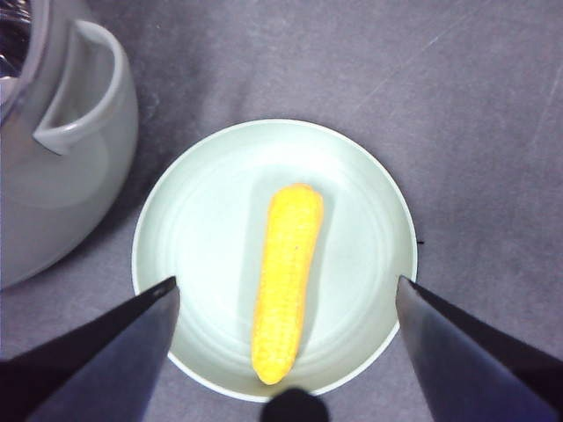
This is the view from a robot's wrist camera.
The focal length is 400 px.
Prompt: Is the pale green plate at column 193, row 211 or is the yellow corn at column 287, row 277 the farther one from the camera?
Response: the pale green plate

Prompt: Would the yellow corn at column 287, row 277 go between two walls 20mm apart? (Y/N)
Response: N

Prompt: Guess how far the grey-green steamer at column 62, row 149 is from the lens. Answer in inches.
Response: 8.6in

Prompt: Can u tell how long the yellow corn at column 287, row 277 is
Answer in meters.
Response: 0.134m

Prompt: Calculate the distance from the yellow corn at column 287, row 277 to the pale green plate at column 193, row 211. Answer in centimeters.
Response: 9.8cm

